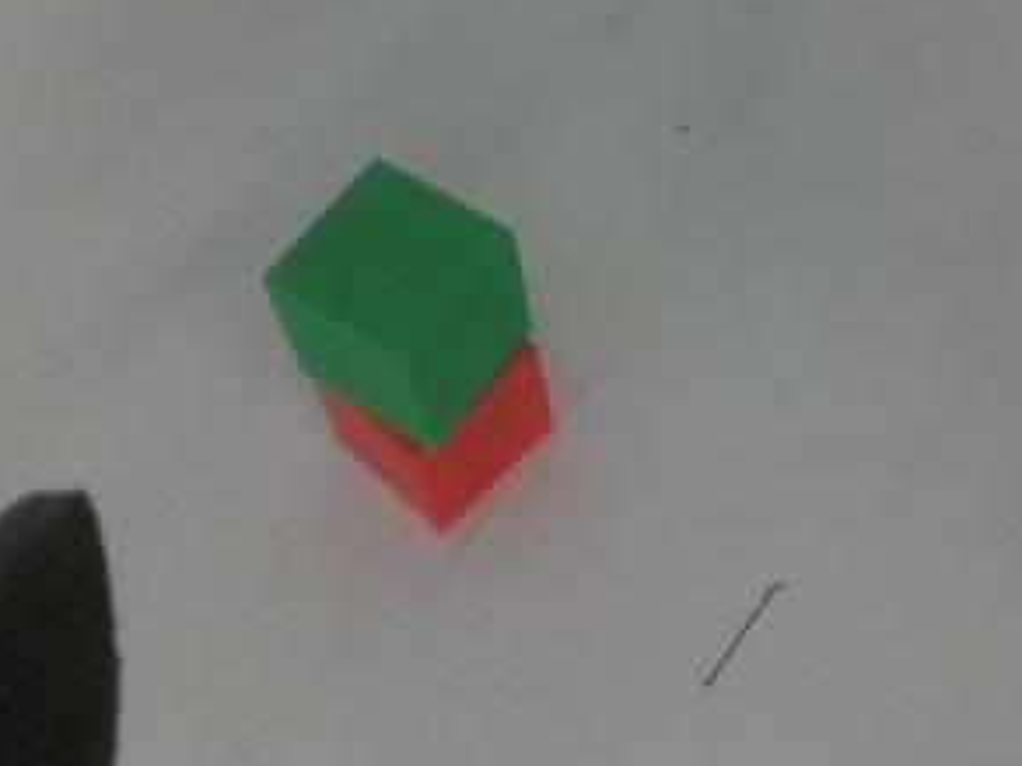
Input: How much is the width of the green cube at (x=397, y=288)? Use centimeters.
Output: about 6.5 cm
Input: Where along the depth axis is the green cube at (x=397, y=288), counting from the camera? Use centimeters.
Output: about 42.0 cm
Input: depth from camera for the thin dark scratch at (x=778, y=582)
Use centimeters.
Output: about 47.8 cm
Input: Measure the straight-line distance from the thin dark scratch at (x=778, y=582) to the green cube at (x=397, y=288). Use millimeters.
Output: about 154 mm
